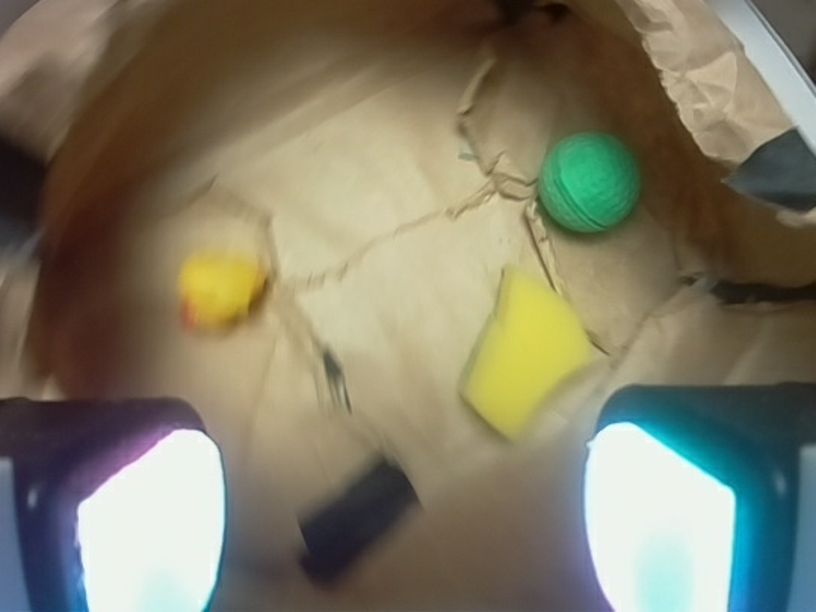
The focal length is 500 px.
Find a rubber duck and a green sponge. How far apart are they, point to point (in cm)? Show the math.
Rubber duck: at (221, 289), depth ≈ 20.5 cm
Green sponge: at (590, 183), depth ≈ 19.5 cm
Offset across the image ≈ 15.4 cm
Depth offset = 20.5 - 19.5 = 1.0 cm
Distance = √(offset across the image² + depth offset²) = √(15.4² + 1.0²) = 15.4 cm
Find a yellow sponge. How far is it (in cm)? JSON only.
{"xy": [525, 351], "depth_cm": 19.5}
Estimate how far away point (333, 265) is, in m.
0.220
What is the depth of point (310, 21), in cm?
20.7
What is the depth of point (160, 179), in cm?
22.3
